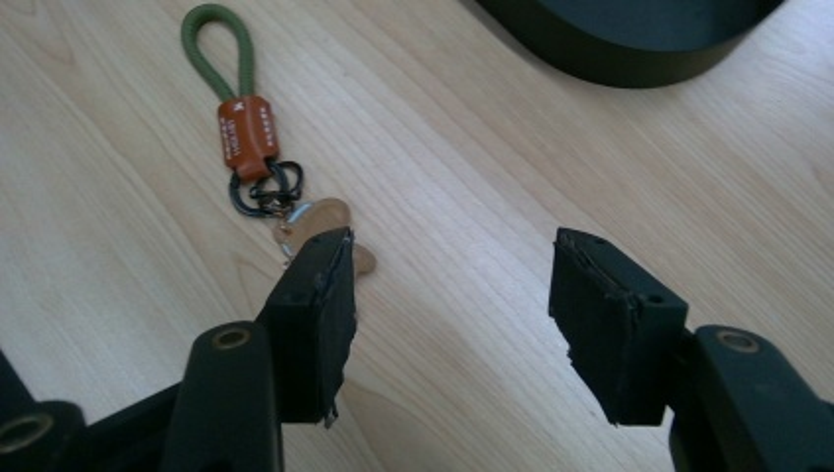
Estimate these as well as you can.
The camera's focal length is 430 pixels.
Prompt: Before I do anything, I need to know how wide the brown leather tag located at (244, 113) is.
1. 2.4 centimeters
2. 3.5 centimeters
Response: 1

